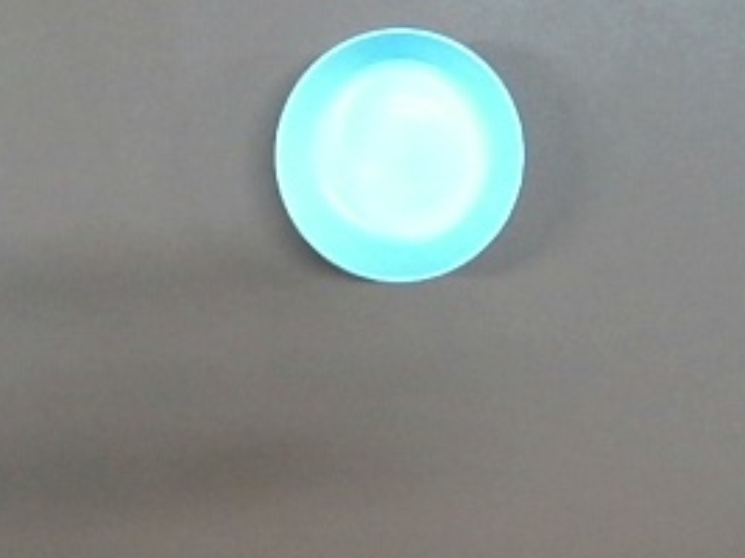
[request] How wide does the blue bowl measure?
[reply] 12.2 centimetres
